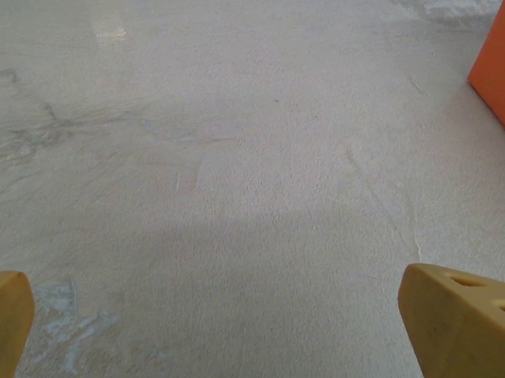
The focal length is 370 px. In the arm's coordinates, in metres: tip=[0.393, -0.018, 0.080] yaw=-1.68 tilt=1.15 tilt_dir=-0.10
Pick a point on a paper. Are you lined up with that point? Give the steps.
Paper: pixel (496, 66)
Going straight down, the gripper lands at: (216, 342)
Gap right in the picture ≈ 0.156 m
Gap up in the picture ≈ 0.133 m
Picture right, in the arm's axes = (cos(yaw), sin(yaw)) = (cos(-1.68), sin(-1.68)) = (-0.109, -0.994)
Picture up, in the arm's axes = (-sin(yaw), cos(yaw)) = (0.994, -0.109)
Move = gap right × picture right + gap up × picture up = 0.156 × (-0.109, -0.994) + 0.133 × (0.994, -0.109) = (0.115, -0.170) m
Target = tip + move = (0.393, -0.018) + (0.115, -0.170) = (0.508, -0.188) m
Length of the move = √(0.115² + (-0.170)²) = 0.205 m
Lined up (within 0.02 m)? 0.205 ≥ 0.02, so no
